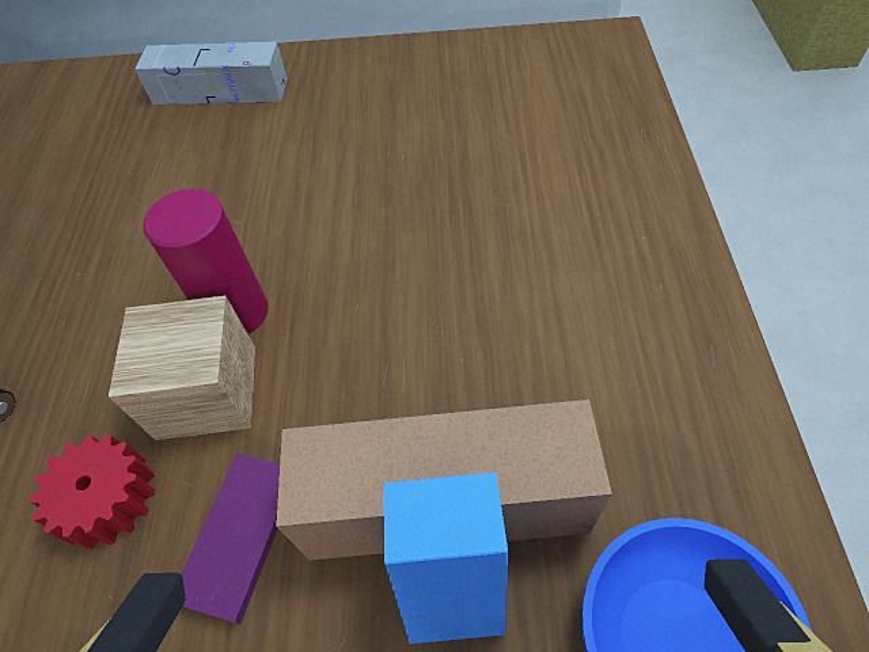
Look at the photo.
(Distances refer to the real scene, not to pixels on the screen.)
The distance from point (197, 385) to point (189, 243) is 6.6 cm.
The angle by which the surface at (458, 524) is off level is 10 deg.
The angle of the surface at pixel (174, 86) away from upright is 0 deg.
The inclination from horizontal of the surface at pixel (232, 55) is 0 deg.
